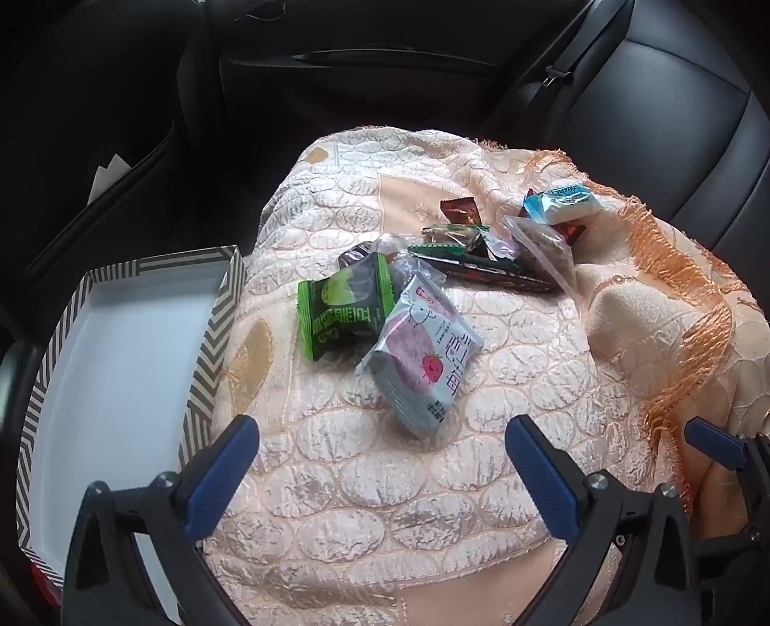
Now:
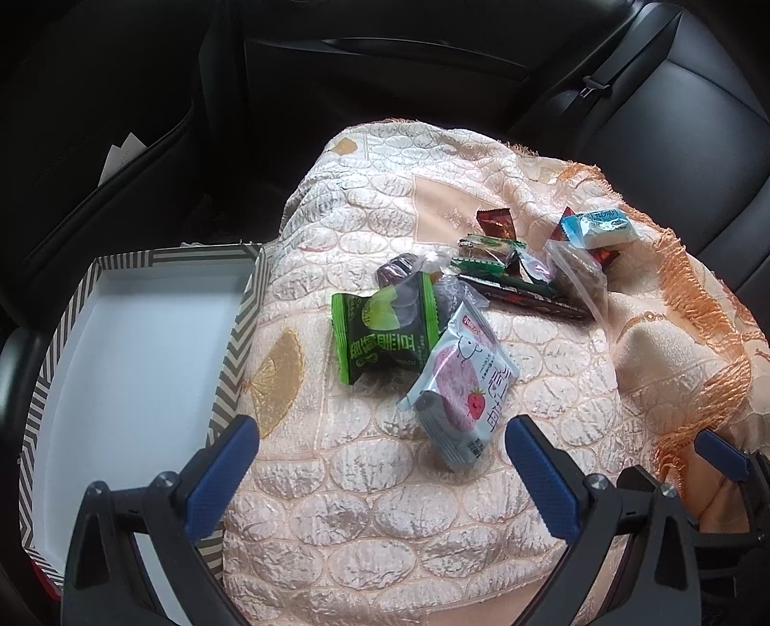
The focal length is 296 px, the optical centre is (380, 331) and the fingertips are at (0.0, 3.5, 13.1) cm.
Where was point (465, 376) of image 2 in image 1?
[418, 339]
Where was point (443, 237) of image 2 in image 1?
[409, 228]
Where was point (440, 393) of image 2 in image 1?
[391, 353]
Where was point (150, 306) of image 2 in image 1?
[138, 312]
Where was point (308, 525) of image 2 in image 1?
[277, 497]
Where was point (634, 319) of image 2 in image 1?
[602, 284]
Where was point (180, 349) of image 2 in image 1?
[164, 347]
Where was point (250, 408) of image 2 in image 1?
[227, 393]
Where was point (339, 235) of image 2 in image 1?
[308, 234]
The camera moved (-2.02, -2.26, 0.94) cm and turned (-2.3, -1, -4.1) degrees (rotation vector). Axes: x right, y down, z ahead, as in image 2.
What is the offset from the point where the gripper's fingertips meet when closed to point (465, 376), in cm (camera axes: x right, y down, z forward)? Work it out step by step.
Same point in image 1: (418, 339)
Lens distortion: small
Without the rotation = (418, 339) rotated by (2.3, 1, 4.1) degrees = (423, 330)
Shift in y = 330 − 376 = -46 px
Pixels from centre = 330 − 331 = -1 px
Depth = (focal length × move down − pixels from centre × move ahead) ÷ shift = (296 × (-2.26) − (-1) × 0.94) ÷ (-46) = (-668.96 − (-0.94)) ÷ (-46) = -668.02 ÷ (-46) = 14.5 cm
Right of the camera ≈ 4.3 cm
Down from the camera ≈ 2.3 cm
Offset = (right, down, depth) − fingertips = (4.3, 2.3, 14.5) − (0.0, 3.5, 13.1) = (4.3, -1.2, 1.4) cm
Is that point where the fingertips would close? no
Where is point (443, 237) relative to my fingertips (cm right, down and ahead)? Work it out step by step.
Same point in image 1: (409, 228)
Lens distortion: too large to triangulate
Depth by eye ≈ 28.2 cm
Right of the camera ≈ 6.3 cm
Down from the camera ≈ -9.4 cm
Offset = (right, down, depth) − fingertips = (6.3, -9.4, 28.2) − (0.0, 3.5, 13.1) = (6.3, -12.9, 15.1) cm
Is that point where the fingertips would close? no
